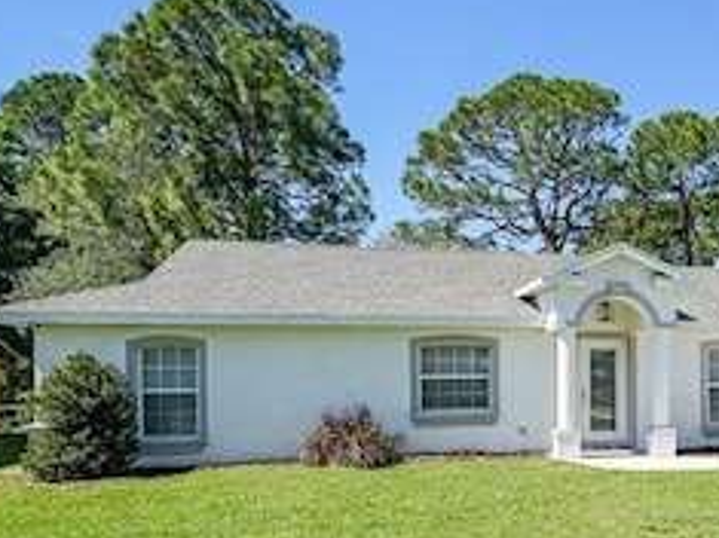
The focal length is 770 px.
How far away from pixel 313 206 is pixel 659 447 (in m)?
19.3

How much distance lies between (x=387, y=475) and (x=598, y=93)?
2389 centimetres

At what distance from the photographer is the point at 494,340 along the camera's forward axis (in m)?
14.6

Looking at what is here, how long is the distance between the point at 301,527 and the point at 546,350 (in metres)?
7.52

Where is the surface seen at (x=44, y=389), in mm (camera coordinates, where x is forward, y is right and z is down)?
(13302, -4411, 1940)

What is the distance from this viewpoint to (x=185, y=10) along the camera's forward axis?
2929cm

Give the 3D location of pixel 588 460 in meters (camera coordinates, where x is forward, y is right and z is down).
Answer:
(13.07, 4.05, 3.39)

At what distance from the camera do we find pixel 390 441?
44.3 feet

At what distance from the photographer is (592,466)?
39.6ft

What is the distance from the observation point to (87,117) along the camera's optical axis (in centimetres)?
3077

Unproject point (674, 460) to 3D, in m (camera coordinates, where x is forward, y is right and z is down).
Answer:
(12.60, 5.53, 3.35)

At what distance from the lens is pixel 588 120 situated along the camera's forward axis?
31.5 metres

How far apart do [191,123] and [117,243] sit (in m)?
4.64

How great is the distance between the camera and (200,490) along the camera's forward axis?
11128 millimetres

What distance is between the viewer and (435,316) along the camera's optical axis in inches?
564

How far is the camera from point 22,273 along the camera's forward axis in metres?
28.0
